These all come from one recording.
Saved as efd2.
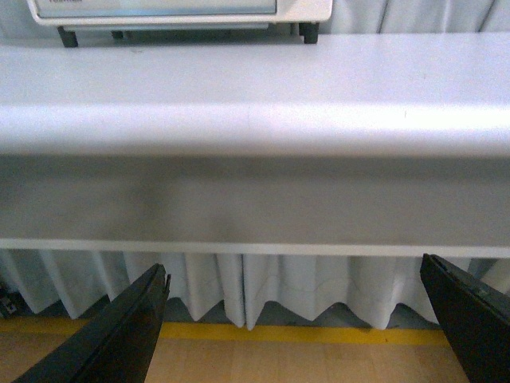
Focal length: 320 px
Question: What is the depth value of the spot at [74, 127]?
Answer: 0.194 metres

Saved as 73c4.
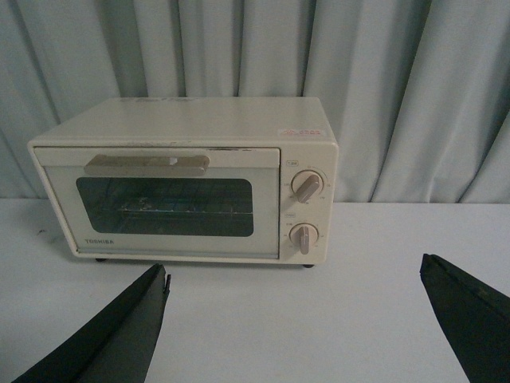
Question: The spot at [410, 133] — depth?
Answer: 0.523 metres

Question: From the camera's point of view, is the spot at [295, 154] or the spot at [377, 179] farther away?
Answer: the spot at [377, 179]

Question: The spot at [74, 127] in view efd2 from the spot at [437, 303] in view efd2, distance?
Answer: 0.207 metres

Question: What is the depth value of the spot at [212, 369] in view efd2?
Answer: 0.791 metres

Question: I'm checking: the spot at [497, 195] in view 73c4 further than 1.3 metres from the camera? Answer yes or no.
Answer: no

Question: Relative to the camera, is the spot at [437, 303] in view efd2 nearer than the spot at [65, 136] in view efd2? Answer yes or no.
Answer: yes

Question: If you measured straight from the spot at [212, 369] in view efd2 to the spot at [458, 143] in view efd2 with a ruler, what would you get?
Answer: 0.798 metres

